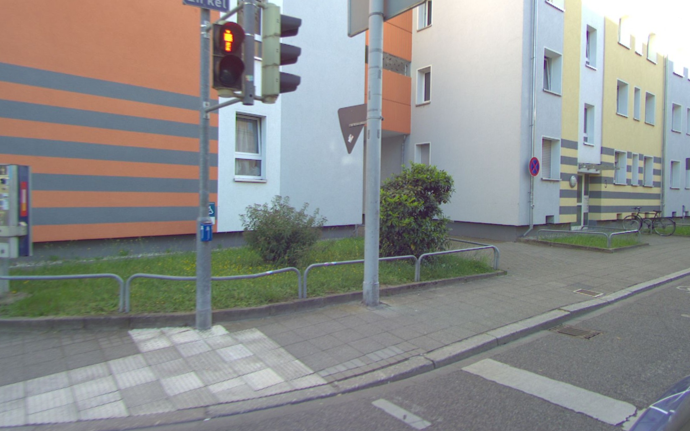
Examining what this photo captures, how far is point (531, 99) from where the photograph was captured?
12926mm

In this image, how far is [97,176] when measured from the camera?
742 centimetres

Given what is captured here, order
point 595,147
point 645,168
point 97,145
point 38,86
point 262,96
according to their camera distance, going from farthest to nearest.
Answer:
point 645,168 > point 595,147 > point 97,145 > point 38,86 > point 262,96

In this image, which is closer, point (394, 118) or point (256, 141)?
point (256, 141)

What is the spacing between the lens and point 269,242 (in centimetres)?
679

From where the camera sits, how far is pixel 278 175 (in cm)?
1017

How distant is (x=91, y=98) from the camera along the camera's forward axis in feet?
23.9

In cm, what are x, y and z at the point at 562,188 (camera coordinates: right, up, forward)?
(733, 88, 1436)

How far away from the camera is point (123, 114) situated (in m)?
7.66

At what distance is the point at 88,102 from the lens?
724 cm

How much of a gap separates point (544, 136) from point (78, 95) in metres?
12.8

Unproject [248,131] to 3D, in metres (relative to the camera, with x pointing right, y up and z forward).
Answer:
(-2.33, 1.97, 9.93)

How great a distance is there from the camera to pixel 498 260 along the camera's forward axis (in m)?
9.39

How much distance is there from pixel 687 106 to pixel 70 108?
88.1 ft

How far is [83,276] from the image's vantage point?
572 cm

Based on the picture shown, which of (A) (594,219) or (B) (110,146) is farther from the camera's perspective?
(A) (594,219)

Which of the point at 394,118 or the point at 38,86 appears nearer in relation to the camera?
the point at 38,86

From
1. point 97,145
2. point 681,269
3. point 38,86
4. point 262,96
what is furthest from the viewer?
point 681,269

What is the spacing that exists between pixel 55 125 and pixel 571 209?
49.6ft

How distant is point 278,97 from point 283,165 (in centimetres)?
637

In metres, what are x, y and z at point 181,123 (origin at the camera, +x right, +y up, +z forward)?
(-3.40, 1.83, 8.43)

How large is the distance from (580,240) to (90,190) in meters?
12.5

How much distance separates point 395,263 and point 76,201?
5776 millimetres
